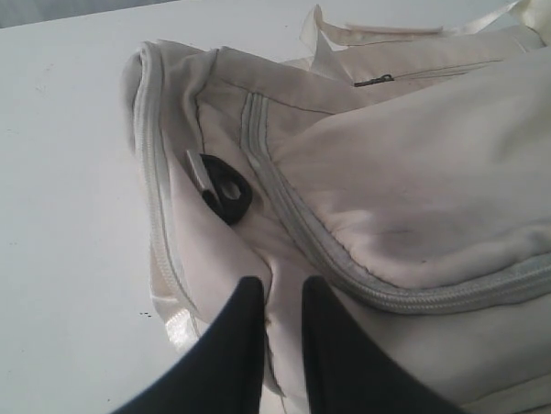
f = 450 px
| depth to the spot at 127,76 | 0.25 metres |
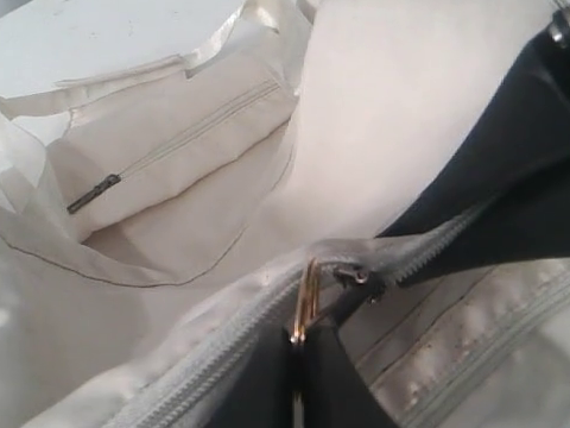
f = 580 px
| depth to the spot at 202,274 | 0.35 metres |
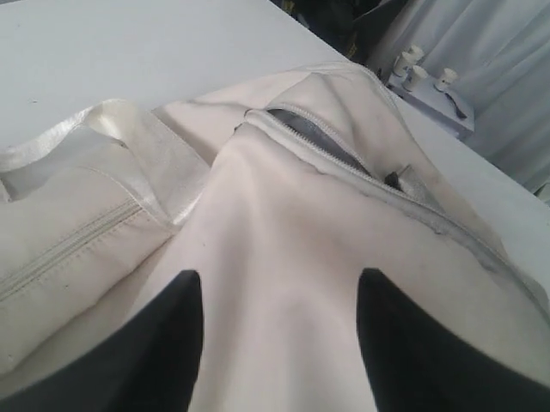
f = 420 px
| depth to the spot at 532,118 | 1.76 metres |
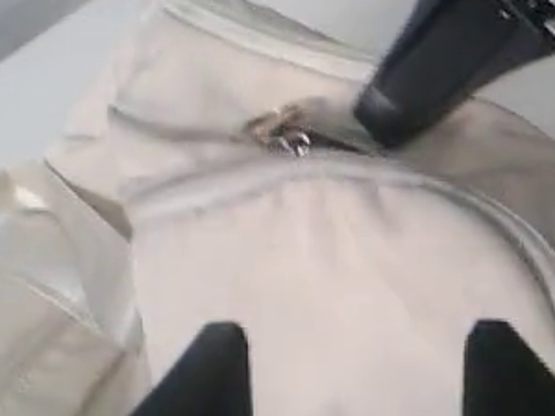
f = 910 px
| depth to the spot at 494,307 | 0.24 metres |
